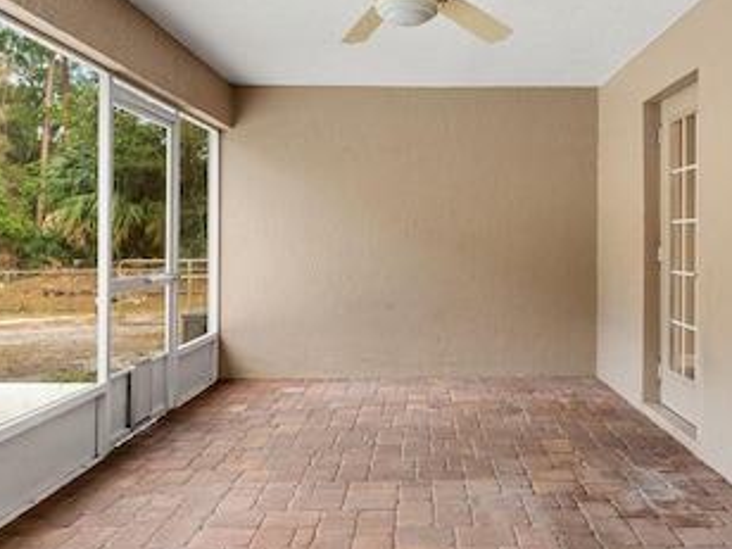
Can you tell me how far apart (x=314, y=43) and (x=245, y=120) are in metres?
1.46

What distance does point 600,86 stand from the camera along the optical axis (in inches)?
212

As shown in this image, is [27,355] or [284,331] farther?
[284,331]

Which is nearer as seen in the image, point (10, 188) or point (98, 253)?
point (10, 188)

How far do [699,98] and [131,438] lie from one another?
384 centimetres

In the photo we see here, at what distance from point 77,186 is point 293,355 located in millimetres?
2562

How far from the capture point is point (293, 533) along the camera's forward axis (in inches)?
109

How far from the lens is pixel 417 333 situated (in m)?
5.66

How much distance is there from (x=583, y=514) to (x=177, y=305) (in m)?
3.25

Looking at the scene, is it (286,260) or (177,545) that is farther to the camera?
(286,260)

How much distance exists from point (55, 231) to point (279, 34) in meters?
1.80

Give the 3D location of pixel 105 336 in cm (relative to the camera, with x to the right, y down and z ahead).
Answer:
(-147, 34, 390)

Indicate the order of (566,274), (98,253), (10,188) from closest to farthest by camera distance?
(10,188), (98,253), (566,274)

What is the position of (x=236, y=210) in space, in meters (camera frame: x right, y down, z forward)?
(-1.09, -0.57, 5.70)

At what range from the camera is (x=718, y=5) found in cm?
317

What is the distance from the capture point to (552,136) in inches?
216

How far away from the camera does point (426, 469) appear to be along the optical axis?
11.4 feet

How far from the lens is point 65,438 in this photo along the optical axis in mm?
3466

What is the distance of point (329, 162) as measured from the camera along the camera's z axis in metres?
5.60

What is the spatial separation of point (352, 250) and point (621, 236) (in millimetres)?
2207

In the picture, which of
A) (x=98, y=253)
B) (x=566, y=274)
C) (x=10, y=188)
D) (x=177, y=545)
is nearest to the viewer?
(x=177, y=545)

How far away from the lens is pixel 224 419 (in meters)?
4.54

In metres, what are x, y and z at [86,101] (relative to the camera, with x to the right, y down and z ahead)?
(-1.54, -0.98, 3.72)
